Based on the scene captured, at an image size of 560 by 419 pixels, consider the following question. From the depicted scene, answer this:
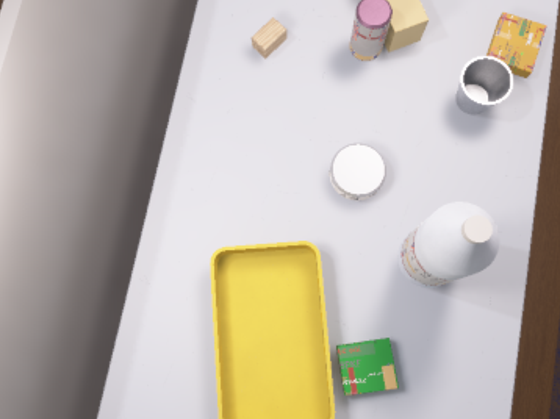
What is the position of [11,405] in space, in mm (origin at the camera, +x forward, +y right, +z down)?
(969, -362, 264)

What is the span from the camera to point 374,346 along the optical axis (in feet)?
3.478

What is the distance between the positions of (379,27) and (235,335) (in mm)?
502

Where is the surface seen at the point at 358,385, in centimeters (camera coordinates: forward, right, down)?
(105.1, 11.1, 24.9)

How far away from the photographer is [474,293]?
3.594 ft

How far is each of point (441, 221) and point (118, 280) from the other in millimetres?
748

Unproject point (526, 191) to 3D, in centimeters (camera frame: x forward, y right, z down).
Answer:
(112.0, 37.6, -2.9)

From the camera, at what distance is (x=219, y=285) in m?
1.101

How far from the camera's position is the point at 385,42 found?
1155mm

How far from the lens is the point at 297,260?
3.626 ft

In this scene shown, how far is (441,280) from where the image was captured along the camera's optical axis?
3.163 ft

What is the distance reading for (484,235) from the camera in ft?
2.616

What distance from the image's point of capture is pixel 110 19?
3.410ft

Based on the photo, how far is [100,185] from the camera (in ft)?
3.807

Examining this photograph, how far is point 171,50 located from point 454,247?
2.718ft
